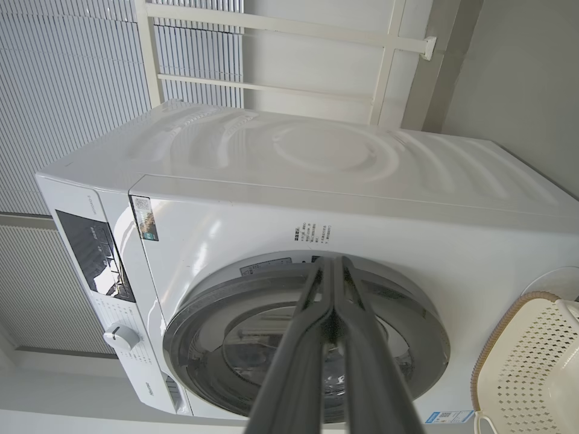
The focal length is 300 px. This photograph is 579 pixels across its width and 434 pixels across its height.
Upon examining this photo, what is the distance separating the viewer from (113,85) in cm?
116.0

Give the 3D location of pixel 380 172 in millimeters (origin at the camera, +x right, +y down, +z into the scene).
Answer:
(150, -74, 476)

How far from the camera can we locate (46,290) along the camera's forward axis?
1.713 m

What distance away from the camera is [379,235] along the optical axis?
0.385 metres

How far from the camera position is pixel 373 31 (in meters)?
0.984

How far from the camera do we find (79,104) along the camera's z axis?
1.206m

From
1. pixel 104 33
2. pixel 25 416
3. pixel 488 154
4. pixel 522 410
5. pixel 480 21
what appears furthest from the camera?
pixel 25 416

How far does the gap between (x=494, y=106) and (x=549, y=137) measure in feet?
0.696

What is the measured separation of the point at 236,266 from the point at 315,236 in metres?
0.120

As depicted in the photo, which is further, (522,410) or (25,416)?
(25,416)

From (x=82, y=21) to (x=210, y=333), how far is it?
1177 mm

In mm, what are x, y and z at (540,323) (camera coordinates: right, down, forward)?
(406, 174, 432)

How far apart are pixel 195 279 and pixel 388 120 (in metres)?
0.977

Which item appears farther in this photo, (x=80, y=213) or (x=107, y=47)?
(x=107, y=47)

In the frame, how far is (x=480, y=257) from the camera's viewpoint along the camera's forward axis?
395mm

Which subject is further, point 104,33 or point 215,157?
point 104,33

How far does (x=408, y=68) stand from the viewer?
1029 mm

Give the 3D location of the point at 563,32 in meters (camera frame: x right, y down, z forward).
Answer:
(0.520, -0.355, 0.489)

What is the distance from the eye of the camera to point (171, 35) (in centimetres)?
105.3

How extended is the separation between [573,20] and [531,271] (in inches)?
18.72

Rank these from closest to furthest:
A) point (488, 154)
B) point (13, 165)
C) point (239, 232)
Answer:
point (239, 232) → point (488, 154) → point (13, 165)

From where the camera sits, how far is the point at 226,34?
3.406ft

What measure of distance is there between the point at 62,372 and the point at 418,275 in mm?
2363
